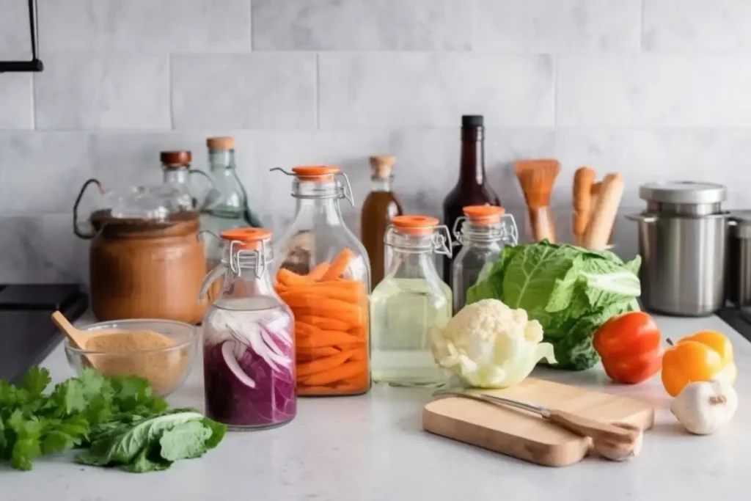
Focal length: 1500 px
Input: At what distance from the camera does the green leafy lettuce at (563, 293) appear? Answer in cm.
Output: 178cm.
Input: Where along the depth axis is the point at (518, 164), counting from the camera? Answer in cm.
Output: 211cm.
Input: For the log: distance between the green leafy lettuce at (563, 293) and the jar of pickled carrot at (325, 287)? Answer in cm.
Output: 29cm.
Input: What distance is there between the stainless steel pot at (683, 247) and the point at (378, 180)? Answer in cm.
Output: 42cm.
Input: What depth does the camera see the jar of pickled carrot at (325, 287) at? Answer in cm.
Output: 170cm.
Input: Camera distance of the brown ceramic crock at (144, 267)? Answer in cm.
Output: 194cm.
Input: What distance separates the stainless steel pot at (683, 247) from the camera? Answer in cm.
Output: 202cm.
